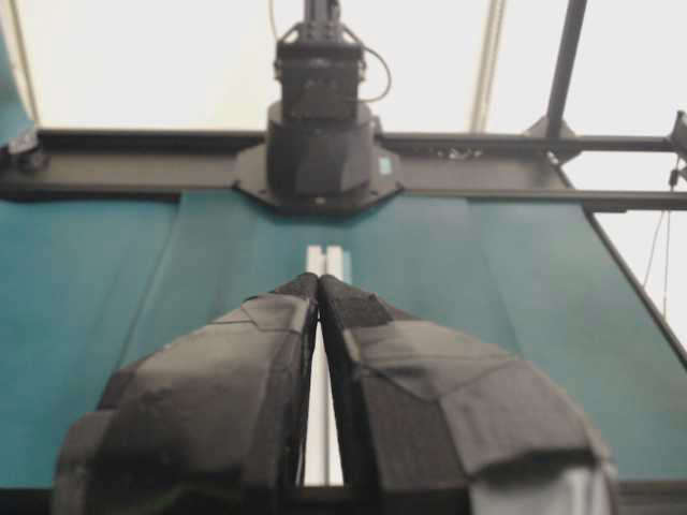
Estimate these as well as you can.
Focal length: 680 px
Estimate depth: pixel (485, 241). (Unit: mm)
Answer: 707 millimetres
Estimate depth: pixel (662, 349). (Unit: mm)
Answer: 569 millimetres
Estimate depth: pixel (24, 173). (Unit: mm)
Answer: 820 millimetres
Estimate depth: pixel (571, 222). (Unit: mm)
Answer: 752 millimetres
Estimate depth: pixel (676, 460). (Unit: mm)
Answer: 461 millimetres
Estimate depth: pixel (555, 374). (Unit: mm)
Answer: 536 millimetres
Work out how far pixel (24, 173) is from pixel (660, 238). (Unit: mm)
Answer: 739 millimetres
